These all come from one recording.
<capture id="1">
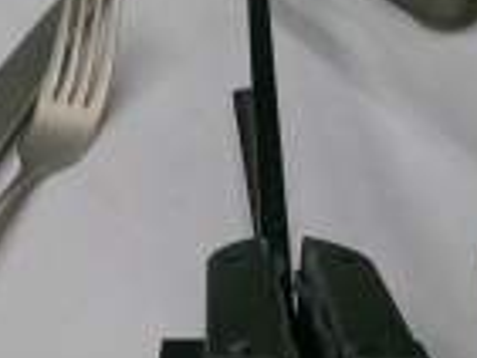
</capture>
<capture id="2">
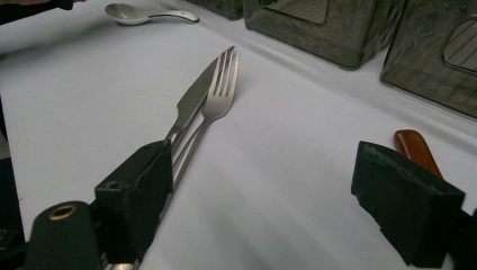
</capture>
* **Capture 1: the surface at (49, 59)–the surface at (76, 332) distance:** 9.9 cm
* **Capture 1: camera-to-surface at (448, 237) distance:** 18.5 cm
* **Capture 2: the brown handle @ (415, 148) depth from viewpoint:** 14.5 cm
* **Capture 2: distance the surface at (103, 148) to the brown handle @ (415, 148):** 21.5 cm
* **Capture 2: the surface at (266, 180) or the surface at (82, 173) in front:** the surface at (266, 180)
